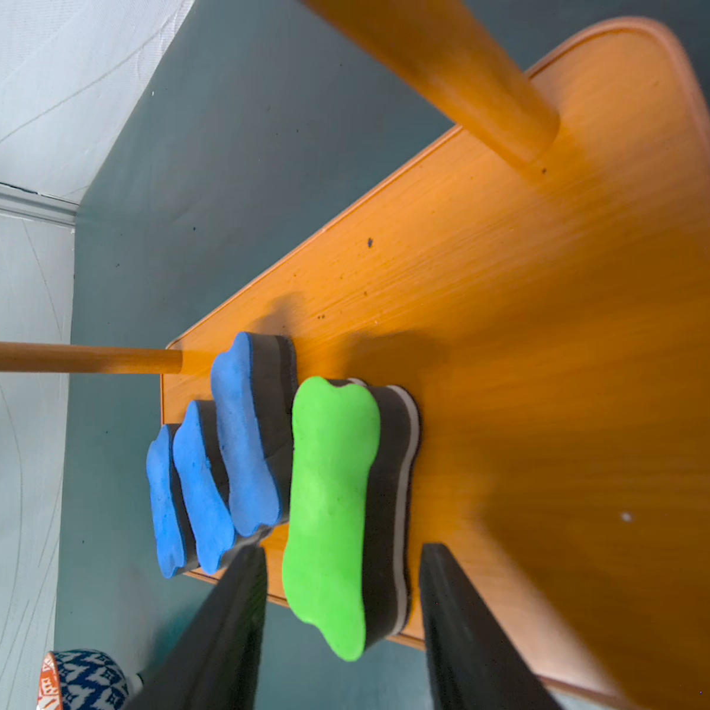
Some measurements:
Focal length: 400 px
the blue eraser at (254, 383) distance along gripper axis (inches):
2.9
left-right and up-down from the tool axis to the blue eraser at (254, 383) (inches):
left by 1.3, up by 0.2
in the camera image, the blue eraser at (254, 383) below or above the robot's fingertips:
above
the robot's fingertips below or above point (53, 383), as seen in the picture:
below
